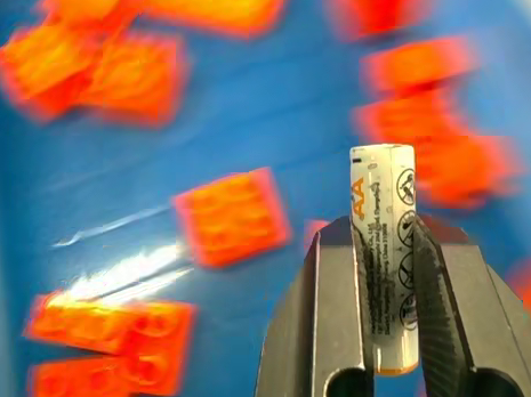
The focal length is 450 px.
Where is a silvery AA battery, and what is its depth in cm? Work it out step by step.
Position in the image: (381, 168)
Opposite edges: (382, 145), (386, 374)
Apparent span = sqrt((386 - 382)**2 + (374 - 145)**2) = 229 px
True span ~ 4.7 cm
Depth = focal length * true span / apparent span = 450 * 4.7 / 229 = 9.2 cm
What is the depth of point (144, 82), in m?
0.200
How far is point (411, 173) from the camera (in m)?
0.098
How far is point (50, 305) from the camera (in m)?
0.164
